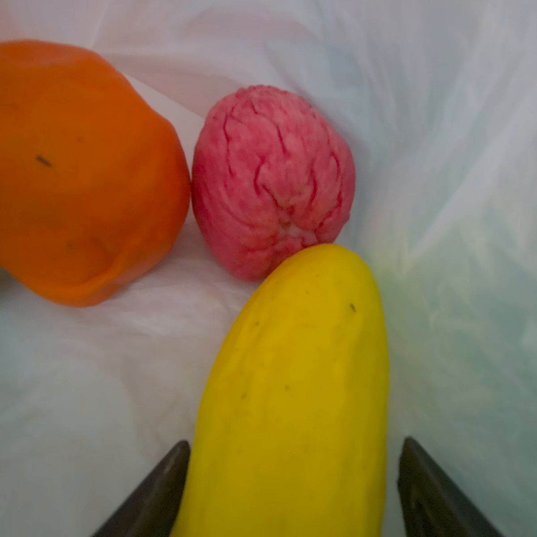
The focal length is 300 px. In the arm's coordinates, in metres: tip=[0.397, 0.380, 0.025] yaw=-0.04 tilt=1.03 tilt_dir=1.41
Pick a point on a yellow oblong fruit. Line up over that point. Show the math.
Yellow oblong fruit: pixel (302, 372)
Where the gripper would land: (292, 457)
Offset right in the picture ≈ -0.005 m, ignoring height (the point only appears right of the landing spot because of the viewpoint)
Offset up in the picture ≈ 0.015 m
Picture right, in the arm's axes = (cos(yaw), sin(yaw)) = (cos(-0.04), sin(-0.04)) = (0.999, -0.040)
Picture up, in the arm's axes = (-sin(yaw), cos(yaw)) = (0.040, 0.999)
Move = offset right × picture right + offset up × picture up = -0.005 × (0.999, -0.040) + 0.015 × (0.040, 0.999) = (-0.004, 0.015) m
Goal = tip + move = (0.397, 0.380) + (-0.004, 0.015) = (0.393, 0.395) m
Distance to move = √((-0.004)² + 0.015²) = 0.016 m
Already lined up (within 0.02 m)? 0.016 < 0.02, so yes
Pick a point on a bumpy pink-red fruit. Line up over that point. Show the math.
Bumpy pink-red fruit: pixel (274, 181)
Where the gripper would land: (292, 457)
Offset right in the picture ≈ -0.013 m
Offset up in the picture ≈ 0.071 m
Picture right, in the arm's axes = (cos(yaw), sin(yaw)) = (cos(-0.04), sin(-0.04)) = (0.999, -0.040)
Picture up, in the arm's axes = (-sin(yaw), cos(yaw)) = (0.040, 0.999)
Move = offset right × picture right + offset up × picture up = -0.013 × (0.999, -0.040) + 0.071 × (0.040, 0.999) = (-0.010, 0.071) m
Goal = tip + move = (0.397, 0.380) + (-0.010, 0.071) = (0.387, 0.451) m
Distance to move = √((-0.010)² + 0.071²) = 0.072 m
Already lined up (within 0.02 m)? 0.072 ≥ 0.02, so no
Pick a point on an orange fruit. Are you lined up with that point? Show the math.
Orange fruit: pixel (46, 171)
Where the gripper would land: (292, 457)
Offset right in the picture ≈ -0.070 m
Offset up in the picture ≈ 0.057 m
Picture right, in the arm's axes = (cos(yaw), sin(yaw)) = (cos(-0.04), sin(-0.04)) = (0.999, -0.040)
Picture up, in the arm's axes = (-sin(yaw), cos(yaw)) = (0.040, 0.999)
Move = offset right × picture right + offset up × picture up = -0.070 × (0.999, -0.040) + 0.057 × (0.040, 0.999) = (-0.068, 0.060) m
Goal = tip + move = (0.397, 0.380) + (-0.068, 0.060) = (0.329, 0.440) m
Distance to move = √((-0.068)² + 0.060²) = 0.091 m
Lined up (within 0.02 m)? 0.091 ≥ 0.02, so no
